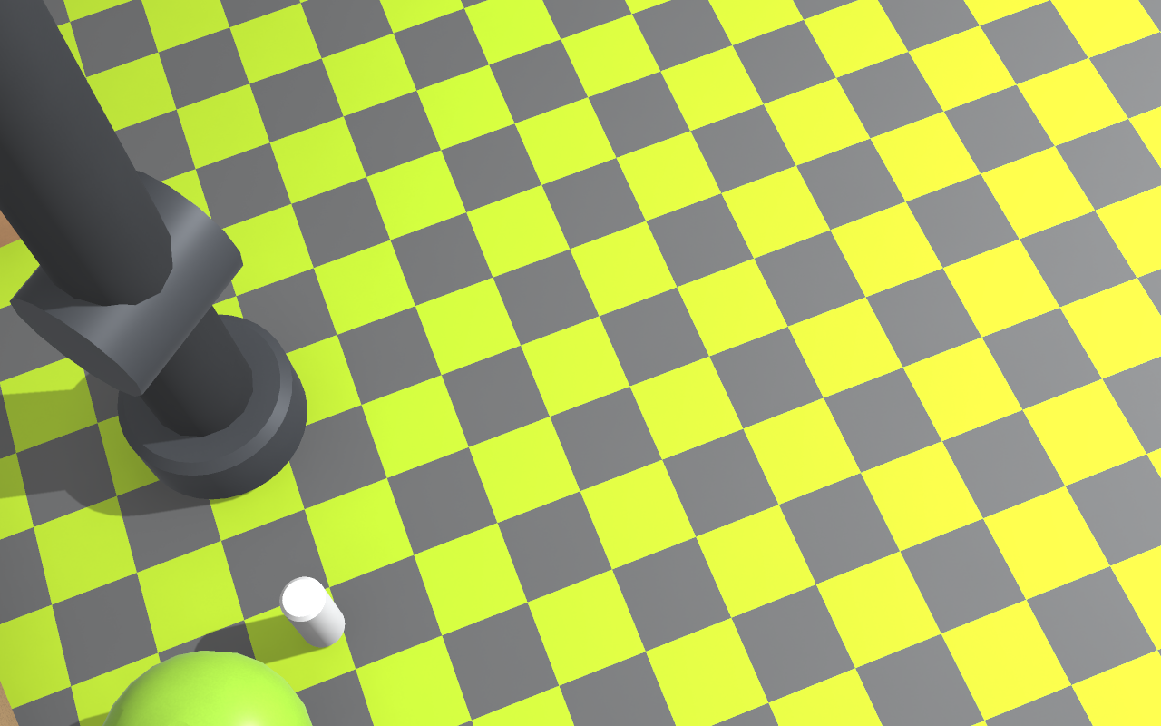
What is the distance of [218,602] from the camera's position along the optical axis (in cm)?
65.5

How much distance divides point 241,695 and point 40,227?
183 mm

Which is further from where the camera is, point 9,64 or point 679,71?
point 679,71

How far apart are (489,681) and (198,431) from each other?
6.08 inches

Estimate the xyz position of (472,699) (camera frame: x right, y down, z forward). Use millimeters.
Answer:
(-43, 133, 630)

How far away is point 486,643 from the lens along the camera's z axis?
63.9 centimetres

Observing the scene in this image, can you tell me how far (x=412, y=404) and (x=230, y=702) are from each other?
0.550 feet

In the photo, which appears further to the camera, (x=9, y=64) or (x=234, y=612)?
(x=234, y=612)

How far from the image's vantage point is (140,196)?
522mm

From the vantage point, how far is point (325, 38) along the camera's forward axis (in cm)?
77.7

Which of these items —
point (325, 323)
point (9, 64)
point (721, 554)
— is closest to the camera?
point (9, 64)

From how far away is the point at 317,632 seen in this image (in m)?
0.625

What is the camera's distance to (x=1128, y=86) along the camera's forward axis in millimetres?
730

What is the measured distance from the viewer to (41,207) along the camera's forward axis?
1.591 ft

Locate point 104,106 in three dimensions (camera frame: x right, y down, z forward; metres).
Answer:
(-0.230, -0.124, 0.770)

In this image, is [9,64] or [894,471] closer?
[9,64]

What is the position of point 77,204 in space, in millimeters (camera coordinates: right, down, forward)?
(-154, -49, 490)

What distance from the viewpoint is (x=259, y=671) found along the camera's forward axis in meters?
0.586

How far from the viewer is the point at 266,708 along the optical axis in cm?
57.1

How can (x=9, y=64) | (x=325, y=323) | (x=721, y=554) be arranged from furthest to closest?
(x=325, y=323)
(x=721, y=554)
(x=9, y=64)

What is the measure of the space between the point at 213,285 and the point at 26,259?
204mm

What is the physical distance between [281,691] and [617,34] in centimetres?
35.6

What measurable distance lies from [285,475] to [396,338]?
78mm
